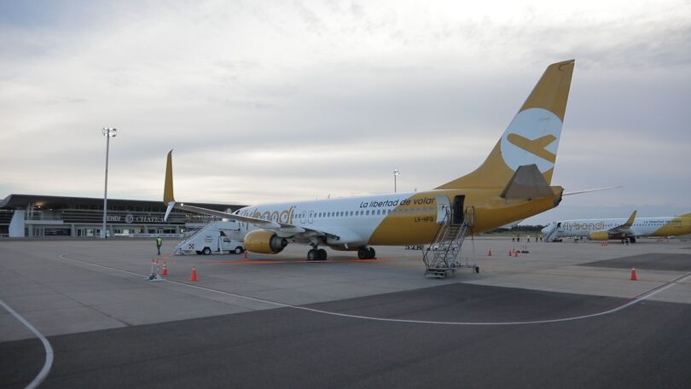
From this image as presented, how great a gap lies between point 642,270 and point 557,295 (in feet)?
31.9

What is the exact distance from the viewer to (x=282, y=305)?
1016cm

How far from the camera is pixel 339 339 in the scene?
23.2 feet

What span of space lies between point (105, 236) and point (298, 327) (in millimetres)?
61646

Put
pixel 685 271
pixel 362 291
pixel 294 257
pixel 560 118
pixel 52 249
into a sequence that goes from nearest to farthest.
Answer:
1. pixel 362 291
2. pixel 560 118
3. pixel 685 271
4. pixel 294 257
5. pixel 52 249

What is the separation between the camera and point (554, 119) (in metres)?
15.1

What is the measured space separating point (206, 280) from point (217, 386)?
10493mm

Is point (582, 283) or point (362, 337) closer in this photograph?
point (362, 337)

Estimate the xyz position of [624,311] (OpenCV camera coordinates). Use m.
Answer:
(5.64, 2.37, 9.32)

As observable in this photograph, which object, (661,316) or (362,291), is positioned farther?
(362,291)

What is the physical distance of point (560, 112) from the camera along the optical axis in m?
15.1

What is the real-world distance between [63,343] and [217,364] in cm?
282

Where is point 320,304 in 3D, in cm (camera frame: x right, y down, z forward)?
(-56, 247, 1031)

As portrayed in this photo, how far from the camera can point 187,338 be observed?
7172mm

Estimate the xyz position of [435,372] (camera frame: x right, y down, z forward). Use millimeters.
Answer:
(1051, 2077, 5395)

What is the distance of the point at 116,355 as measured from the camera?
20.2 ft

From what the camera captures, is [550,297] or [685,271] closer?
[550,297]

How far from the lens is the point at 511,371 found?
5418 millimetres

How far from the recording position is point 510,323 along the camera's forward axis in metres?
8.20

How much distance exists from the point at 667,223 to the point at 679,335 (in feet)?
169

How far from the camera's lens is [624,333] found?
7406 mm

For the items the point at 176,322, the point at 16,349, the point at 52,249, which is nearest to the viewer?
the point at 16,349

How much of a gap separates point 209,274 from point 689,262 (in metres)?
23.2
